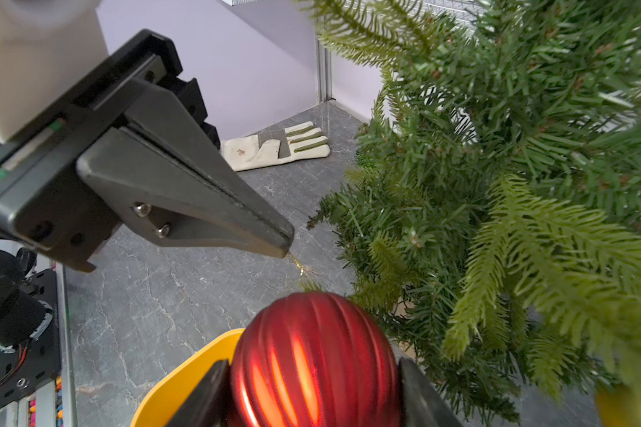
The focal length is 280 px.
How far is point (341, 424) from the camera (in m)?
0.070
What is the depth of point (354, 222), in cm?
20.0
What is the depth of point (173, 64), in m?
0.134
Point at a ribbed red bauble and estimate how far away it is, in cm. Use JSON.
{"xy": [313, 417], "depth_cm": 6.9}
